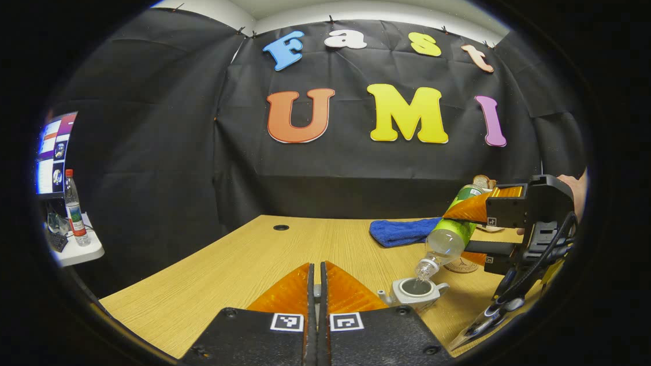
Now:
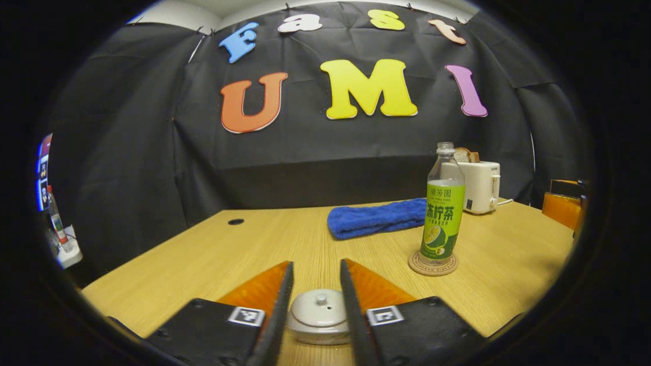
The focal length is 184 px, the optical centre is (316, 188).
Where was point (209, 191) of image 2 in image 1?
[247, 196]
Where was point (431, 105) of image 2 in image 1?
[460, 134]
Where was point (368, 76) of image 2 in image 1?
[409, 103]
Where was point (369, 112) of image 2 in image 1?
[408, 137]
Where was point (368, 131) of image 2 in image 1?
[405, 154]
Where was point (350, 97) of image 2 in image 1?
[393, 121]
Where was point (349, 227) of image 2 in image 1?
[394, 237]
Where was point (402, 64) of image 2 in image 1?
[439, 94]
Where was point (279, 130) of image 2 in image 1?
[325, 145]
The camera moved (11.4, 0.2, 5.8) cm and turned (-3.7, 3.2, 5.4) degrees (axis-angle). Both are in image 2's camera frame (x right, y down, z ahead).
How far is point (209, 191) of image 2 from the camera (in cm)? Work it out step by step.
In image 1: (247, 196)
Lens distortion: too large to triangulate
Depth ≈ 69.6 cm
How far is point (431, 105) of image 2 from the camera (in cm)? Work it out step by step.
In image 1: (460, 134)
Lens distortion: too large to triangulate
Depth ≈ 52.9 cm
